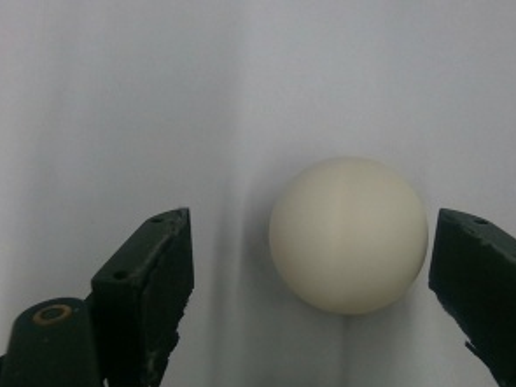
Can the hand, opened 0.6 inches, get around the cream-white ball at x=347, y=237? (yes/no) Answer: No
